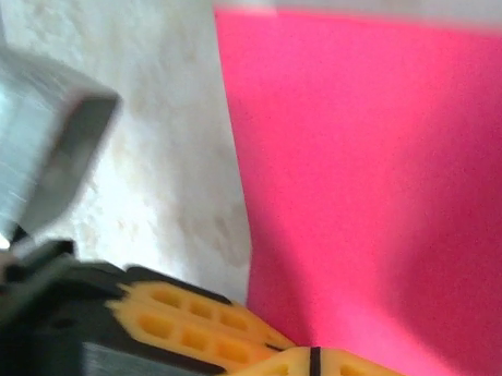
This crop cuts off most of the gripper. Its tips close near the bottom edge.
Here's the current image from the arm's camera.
- In the end effector's frame, what displacement reaches the paper at column 407, row 150? I need it in cm. Number only. Use signs: + is right and up and forward.
= 2, 4, 3
